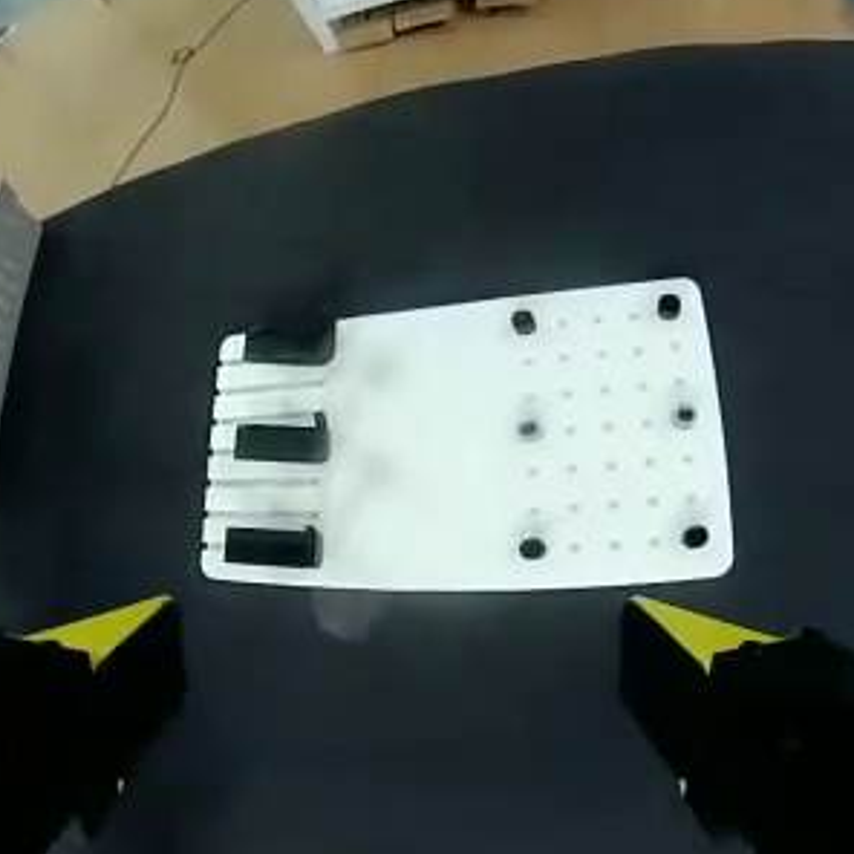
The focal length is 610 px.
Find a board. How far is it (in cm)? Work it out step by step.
Position in the image: (491, 448)
Opposite edges: (443, 306), (471, 591)
Size in the image = sqrt((471 - 443)^2 + (591 - 306)^2) = 286 px
True size: about 15.8 cm
Distance = focal length * true size / size in the image = 610 * 15.8 / 286 = 33.7 cm
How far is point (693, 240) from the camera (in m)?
0.318
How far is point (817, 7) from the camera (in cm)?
112.9
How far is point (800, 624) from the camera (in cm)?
24.4
